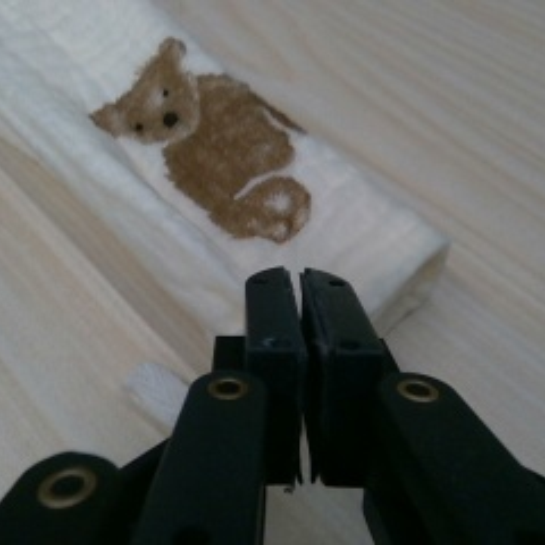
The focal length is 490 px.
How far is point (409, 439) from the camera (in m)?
0.060
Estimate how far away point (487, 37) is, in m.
0.193
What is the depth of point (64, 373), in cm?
12.5
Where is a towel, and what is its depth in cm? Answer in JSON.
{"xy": [225, 196], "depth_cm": 13.4}
